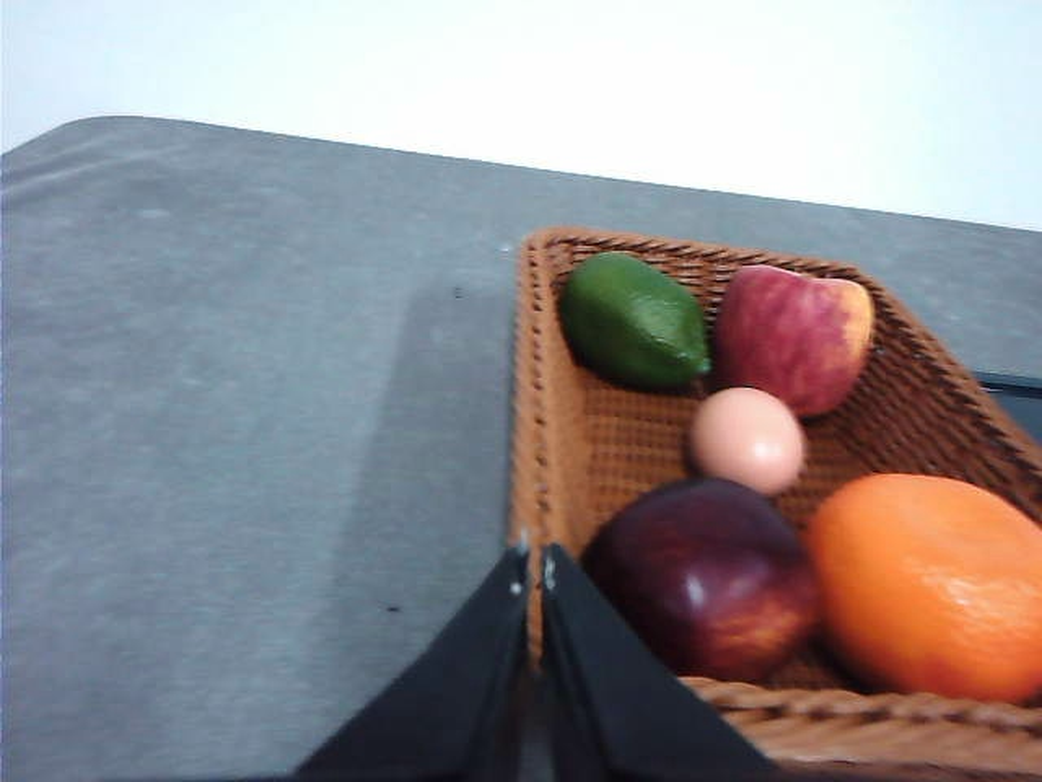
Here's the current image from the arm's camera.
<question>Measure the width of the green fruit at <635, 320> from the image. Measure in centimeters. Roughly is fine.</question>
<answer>Approx. 6 cm</answer>
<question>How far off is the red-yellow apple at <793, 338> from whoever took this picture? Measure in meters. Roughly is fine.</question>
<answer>Approx. 0.33 m</answer>
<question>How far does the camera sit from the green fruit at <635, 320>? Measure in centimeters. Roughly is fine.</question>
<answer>Approx. 35 cm</answer>
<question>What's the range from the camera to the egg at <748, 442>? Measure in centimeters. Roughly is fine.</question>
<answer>Approx. 29 cm</answer>
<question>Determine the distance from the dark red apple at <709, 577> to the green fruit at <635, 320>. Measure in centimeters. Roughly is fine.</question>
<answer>Approx. 17 cm</answer>
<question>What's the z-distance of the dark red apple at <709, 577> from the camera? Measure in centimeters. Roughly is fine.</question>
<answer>Approx. 20 cm</answer>
